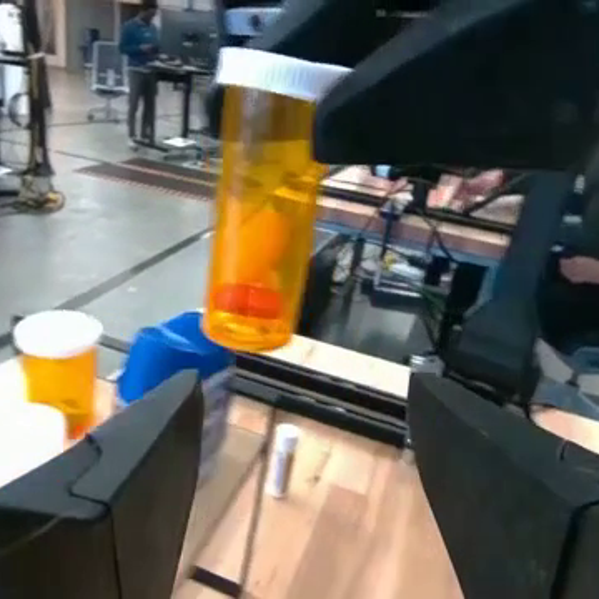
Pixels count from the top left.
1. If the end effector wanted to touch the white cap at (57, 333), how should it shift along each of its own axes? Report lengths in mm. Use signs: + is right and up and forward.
(-131, -67, 189)
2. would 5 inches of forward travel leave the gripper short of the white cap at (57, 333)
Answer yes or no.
Yes.
